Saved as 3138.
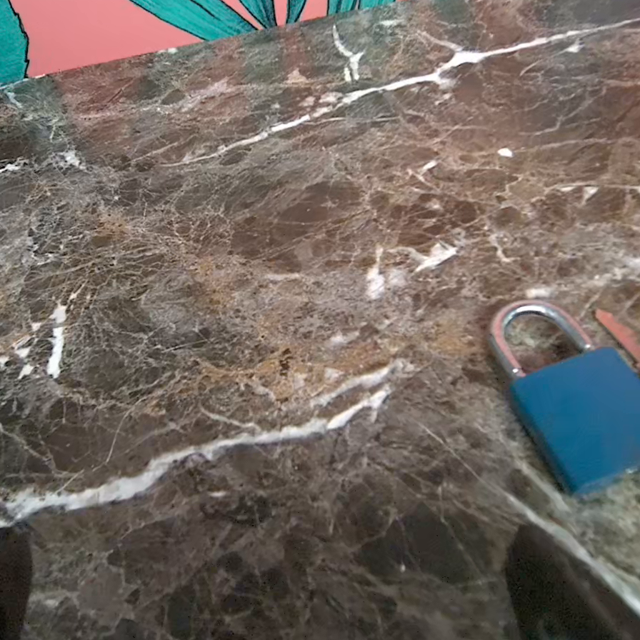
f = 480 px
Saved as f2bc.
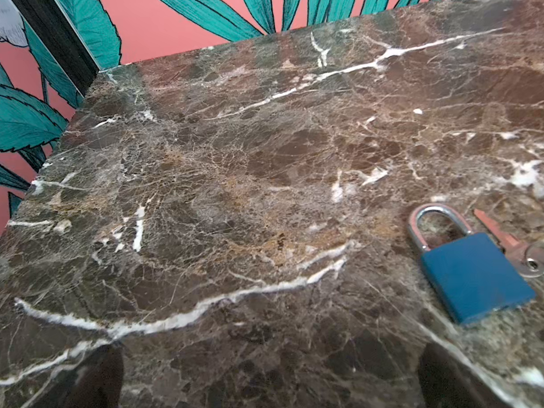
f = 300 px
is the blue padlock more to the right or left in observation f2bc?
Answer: Right.
